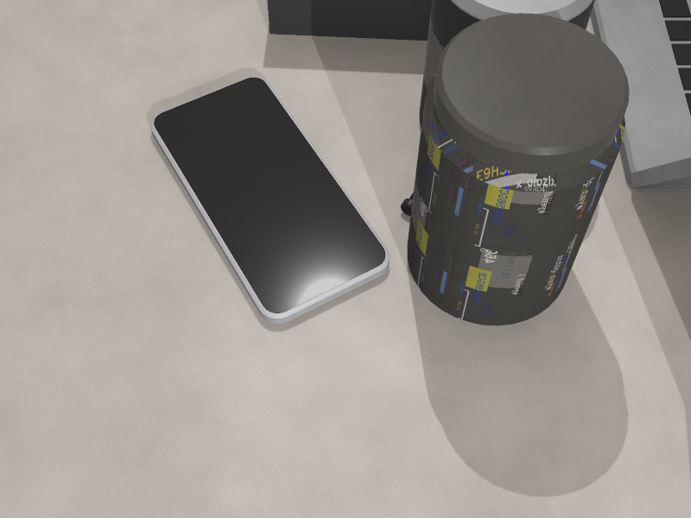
**What is the distance between the camera and the jar at (512, 164)?**
34.0 cm

**Of the spot at (603, 161) and the spot at (262, 287), which is a longer way from the camera?**
the spot at (262, 287)

**Let me check the distance from the jar at (512, 164) to the phone at (269, 199).**
16.5 cm

